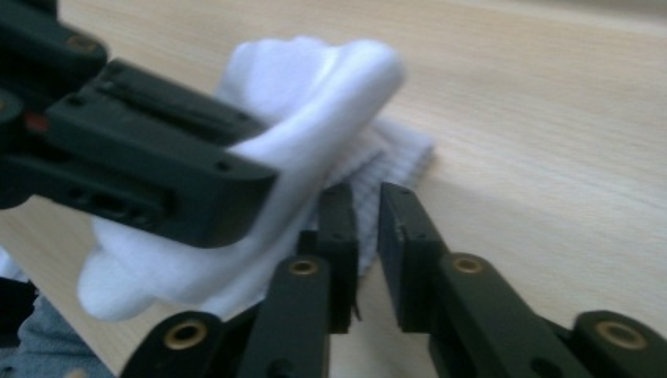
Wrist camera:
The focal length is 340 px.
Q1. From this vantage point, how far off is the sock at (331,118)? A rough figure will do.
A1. 3 inches from the camera.

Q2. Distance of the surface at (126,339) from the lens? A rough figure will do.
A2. That's 6 inches.

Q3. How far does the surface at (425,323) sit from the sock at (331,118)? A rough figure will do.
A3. approx 2 inches

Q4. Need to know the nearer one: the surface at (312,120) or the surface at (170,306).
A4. Going with the surface at (312,120).

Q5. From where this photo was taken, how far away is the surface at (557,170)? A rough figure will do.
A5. Approximately 4 inches.

